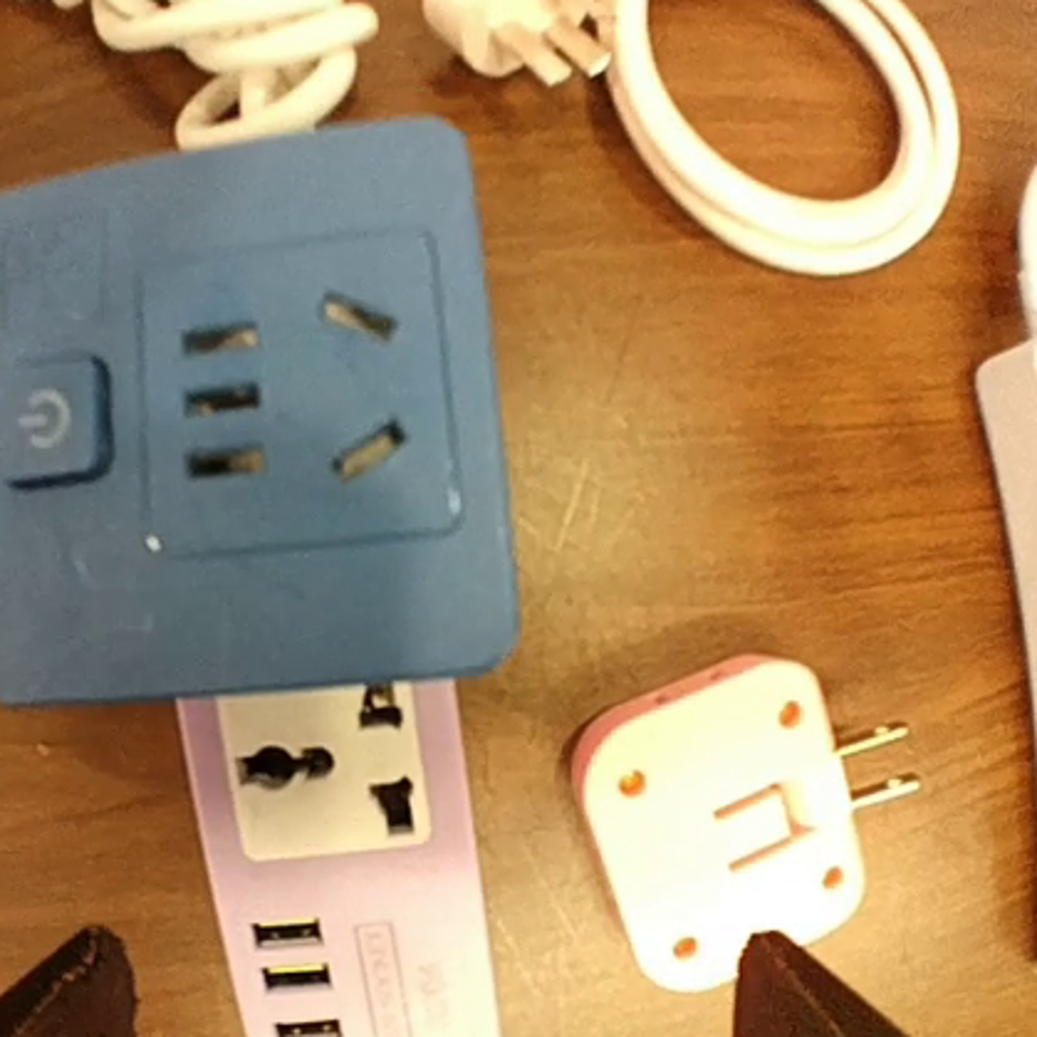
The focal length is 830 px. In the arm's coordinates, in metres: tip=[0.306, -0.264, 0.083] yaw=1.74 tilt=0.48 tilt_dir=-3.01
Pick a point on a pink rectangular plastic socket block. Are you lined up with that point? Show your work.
Pink rectangular plastic socket block: at (399, 946)
Going straight down, the gripper lands at: (427, 866)
Gap right in the image ≈ -0.005 m
Gap up in the image ≈ -0.016 m
Image right, in the arm's axes = (cos(yaw), sin(yaw)) = (cos(1.74), sin(1.74)) = (-0.168, 0.986)
Image up, in the arm's axes = (-sin(yaw), cos(yaw)) = (-0.986, -0.168)
Move = gap right * image right + gap up * image up = -0.005 * (-0.168, 0.986) + (-0.016) * (-0.986, -0.168) = (0.017, -0.002) m
Goal = tip + move = (0.306, -0.264) + (0.017, -0.002) = (0.323, -0.266) m
Length of the move = sqrt(0.017^2 + (-0.002)^2) = 0.017 m
Lined up (within 0.02 m)? 0.017 < 0.02, so yes
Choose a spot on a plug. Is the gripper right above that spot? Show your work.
Plug: at (718, 805)
Going straight down, the gripper lands at: (427, 866)
Gap right in the image ≈ 0.059 m
Gap up in the image ≈ 0.005 m
Image right, in the arm's axes = (cos(yaw), sin(yaw)) = (cos(1.74), sin(1.74)) = (-0.168, 0.986)
Image up, in the arm's axes = (-sin(yaw), cos(yaw)) = (-0.986, -0.168)
Move = gap right * image right + gap up * image up = 0.059 * (-0.168, 0.986) + 0.005 * (-0.986, -0.168) = (-0.015, 0.057) m
Goal = tip + move = (0.306, -0.264) + (-0.015, 0.057) = (0.291, -0.207) m
Length of the move = sqrt((-0.015)^2 + 0.057^2) = 0.059 m
Lined up (within 0.02 m)? 0.059 >= 0.02, so no
